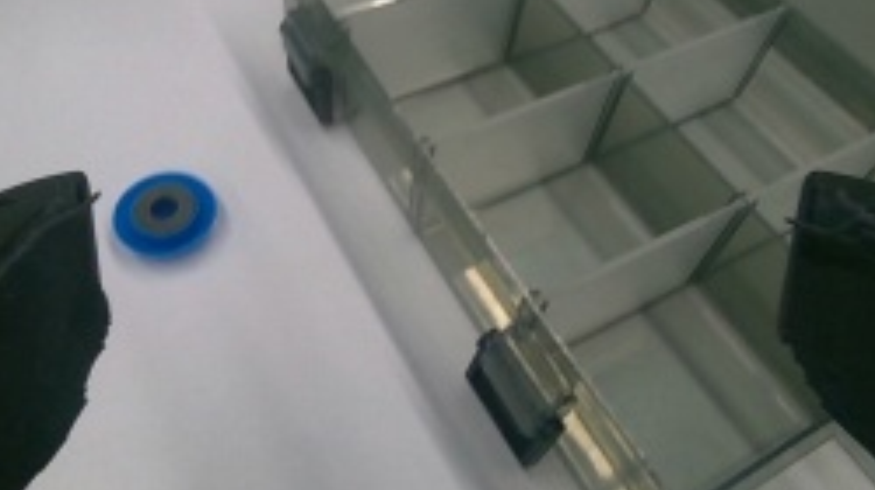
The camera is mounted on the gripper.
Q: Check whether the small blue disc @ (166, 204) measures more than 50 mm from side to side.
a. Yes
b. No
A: b.
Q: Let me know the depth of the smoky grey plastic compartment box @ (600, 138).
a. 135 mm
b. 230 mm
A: b.
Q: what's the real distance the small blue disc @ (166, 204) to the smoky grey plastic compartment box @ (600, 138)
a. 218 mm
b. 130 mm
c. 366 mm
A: b.
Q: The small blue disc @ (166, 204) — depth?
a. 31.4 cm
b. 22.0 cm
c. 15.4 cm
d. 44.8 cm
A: b.
